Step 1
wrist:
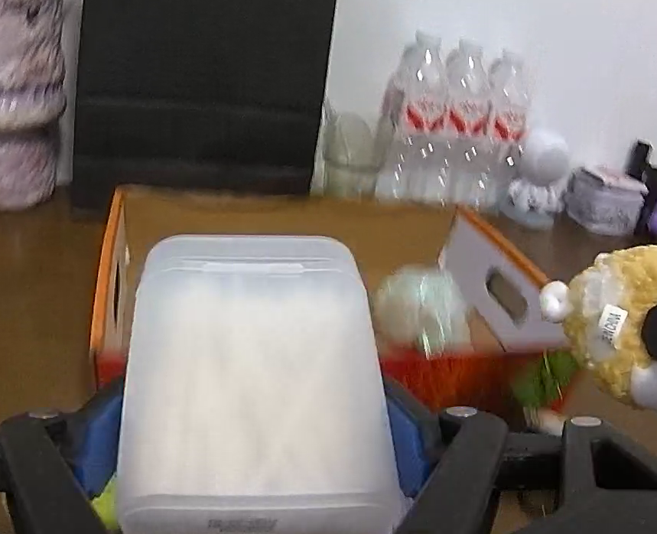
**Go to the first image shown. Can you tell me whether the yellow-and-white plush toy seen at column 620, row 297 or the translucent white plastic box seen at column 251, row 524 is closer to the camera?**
translucent white plastic box

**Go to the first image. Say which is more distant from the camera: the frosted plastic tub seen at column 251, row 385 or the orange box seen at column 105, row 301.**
orange box

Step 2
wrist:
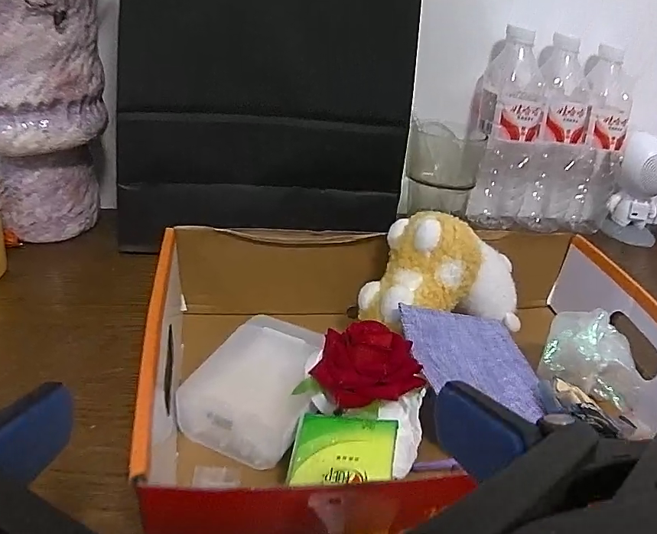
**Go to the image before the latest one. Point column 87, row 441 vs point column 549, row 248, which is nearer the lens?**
point column 87, row 441

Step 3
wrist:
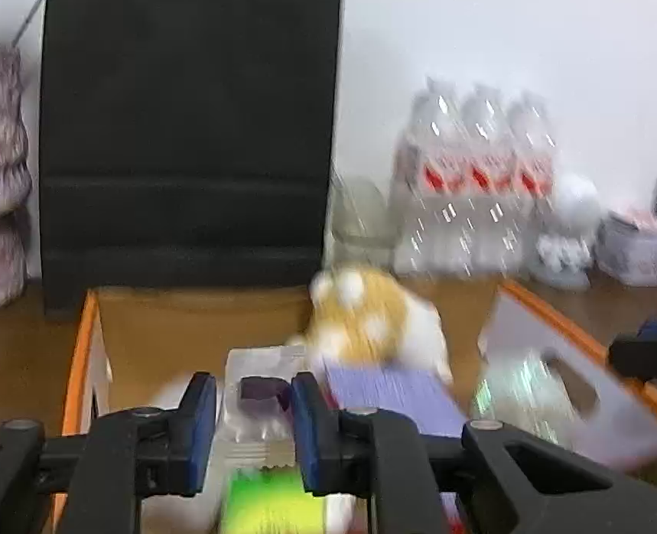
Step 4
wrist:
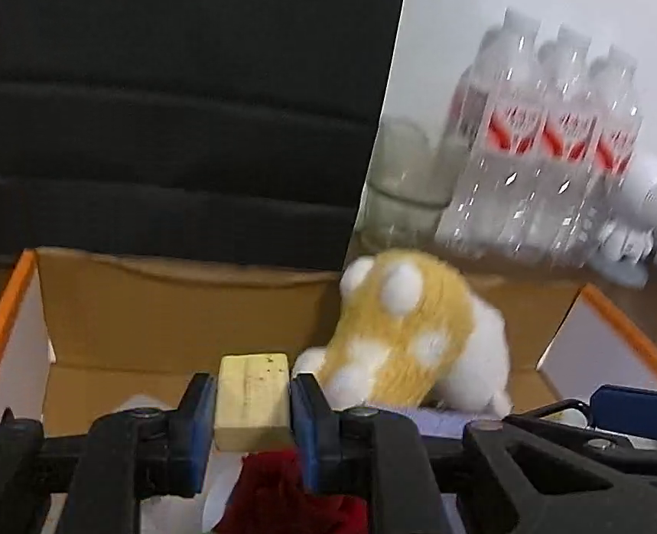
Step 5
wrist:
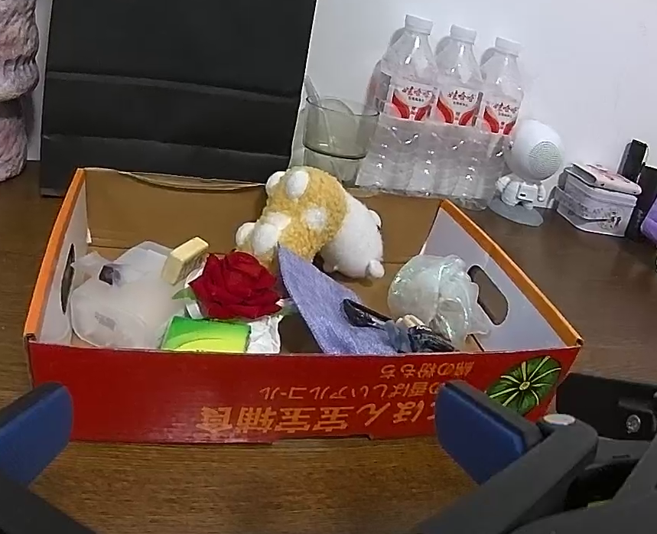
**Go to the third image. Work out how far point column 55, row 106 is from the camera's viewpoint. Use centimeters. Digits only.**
41.9

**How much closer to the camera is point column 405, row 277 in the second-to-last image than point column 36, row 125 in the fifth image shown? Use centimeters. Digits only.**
33.2

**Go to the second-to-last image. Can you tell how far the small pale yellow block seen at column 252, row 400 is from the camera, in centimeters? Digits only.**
13.2

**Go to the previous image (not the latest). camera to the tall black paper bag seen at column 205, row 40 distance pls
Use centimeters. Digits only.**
32.7

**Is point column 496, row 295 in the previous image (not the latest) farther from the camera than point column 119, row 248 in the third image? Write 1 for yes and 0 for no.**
0

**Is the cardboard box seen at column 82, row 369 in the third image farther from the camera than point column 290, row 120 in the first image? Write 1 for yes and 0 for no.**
0

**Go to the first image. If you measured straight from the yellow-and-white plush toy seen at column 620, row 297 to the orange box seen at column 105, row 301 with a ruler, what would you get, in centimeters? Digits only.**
27.5

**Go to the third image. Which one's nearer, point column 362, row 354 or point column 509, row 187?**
point column 362, row 354

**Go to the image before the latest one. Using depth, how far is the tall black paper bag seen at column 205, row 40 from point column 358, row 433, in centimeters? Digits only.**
29.1

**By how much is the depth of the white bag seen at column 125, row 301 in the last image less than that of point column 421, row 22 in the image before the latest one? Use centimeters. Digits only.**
12.0

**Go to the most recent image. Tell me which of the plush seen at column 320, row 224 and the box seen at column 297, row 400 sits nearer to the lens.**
box

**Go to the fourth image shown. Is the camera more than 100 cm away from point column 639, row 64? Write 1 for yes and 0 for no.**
0

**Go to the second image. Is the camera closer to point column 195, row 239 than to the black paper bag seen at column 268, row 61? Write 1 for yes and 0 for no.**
1

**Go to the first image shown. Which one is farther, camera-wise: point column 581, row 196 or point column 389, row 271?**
point column 581, row 196

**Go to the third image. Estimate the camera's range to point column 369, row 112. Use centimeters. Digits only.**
61.8

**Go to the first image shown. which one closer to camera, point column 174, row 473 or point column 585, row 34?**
point column 174, row 473

